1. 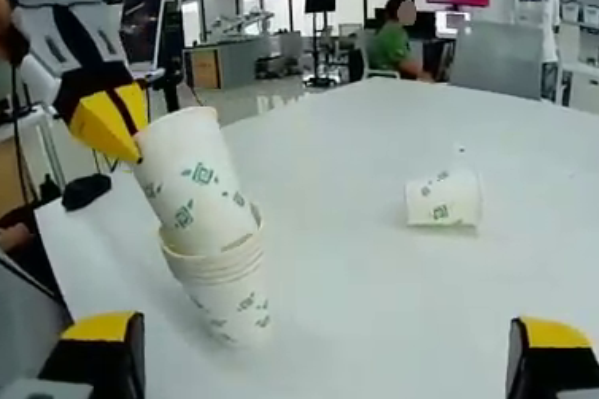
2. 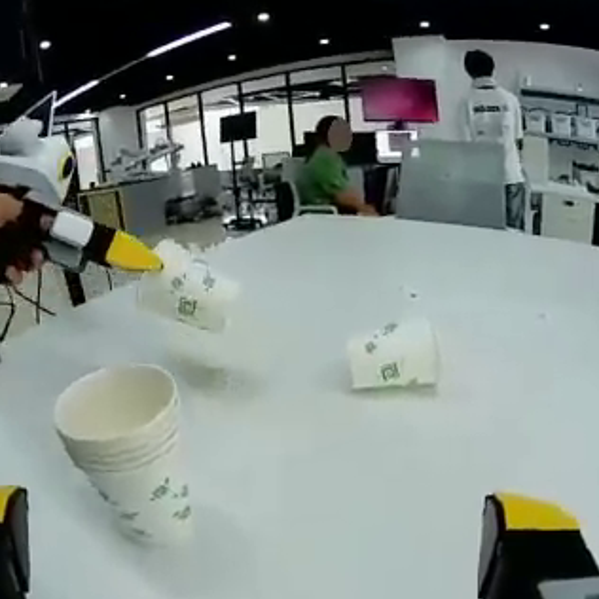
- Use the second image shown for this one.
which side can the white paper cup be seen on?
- right
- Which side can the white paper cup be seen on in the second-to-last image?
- right
